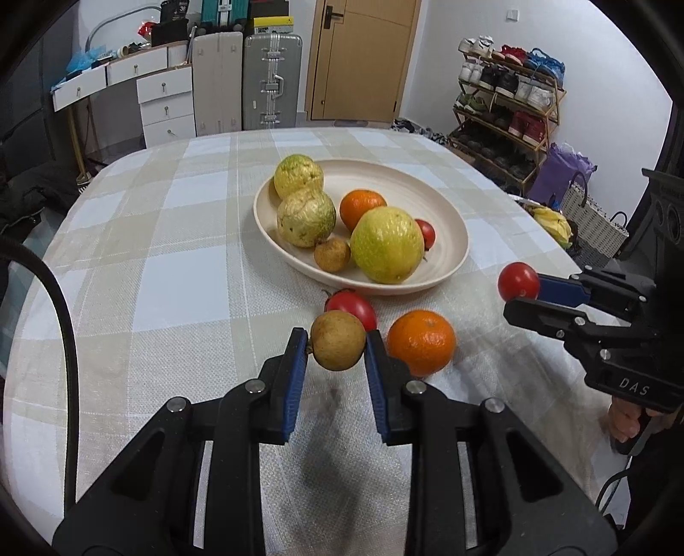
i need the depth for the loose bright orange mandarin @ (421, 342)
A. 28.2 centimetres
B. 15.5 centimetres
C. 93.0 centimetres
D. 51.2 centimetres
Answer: B. 15.5 centimetres
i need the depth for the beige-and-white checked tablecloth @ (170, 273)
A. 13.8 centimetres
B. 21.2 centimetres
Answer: B. 21.2 centimetres
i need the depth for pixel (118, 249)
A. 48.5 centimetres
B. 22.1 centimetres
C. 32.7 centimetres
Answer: B. 22.1 centimetres
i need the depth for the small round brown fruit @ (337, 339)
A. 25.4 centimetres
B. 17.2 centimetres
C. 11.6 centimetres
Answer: C. 11.6 centimetres
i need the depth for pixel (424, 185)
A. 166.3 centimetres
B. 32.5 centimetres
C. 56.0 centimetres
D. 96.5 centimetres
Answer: B. 32.5 centimetres
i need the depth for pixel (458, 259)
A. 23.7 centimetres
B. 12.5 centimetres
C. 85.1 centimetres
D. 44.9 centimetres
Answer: A. 23.7 centimetres
